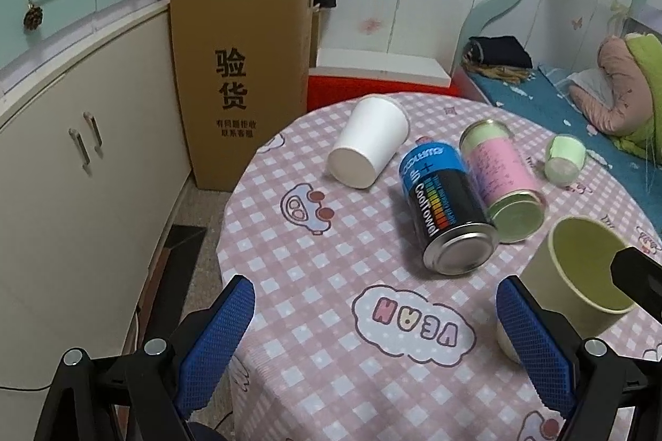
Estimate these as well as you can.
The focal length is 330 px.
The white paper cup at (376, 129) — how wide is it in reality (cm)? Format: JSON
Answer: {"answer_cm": 5.6}
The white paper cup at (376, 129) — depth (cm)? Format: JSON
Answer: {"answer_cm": 32.7}
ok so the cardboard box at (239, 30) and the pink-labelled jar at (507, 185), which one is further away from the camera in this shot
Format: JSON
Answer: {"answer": "cardboard box"}
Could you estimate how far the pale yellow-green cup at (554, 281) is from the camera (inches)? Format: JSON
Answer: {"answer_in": 6.2}
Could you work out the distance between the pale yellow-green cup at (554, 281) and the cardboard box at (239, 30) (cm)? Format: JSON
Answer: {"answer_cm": 100.6}
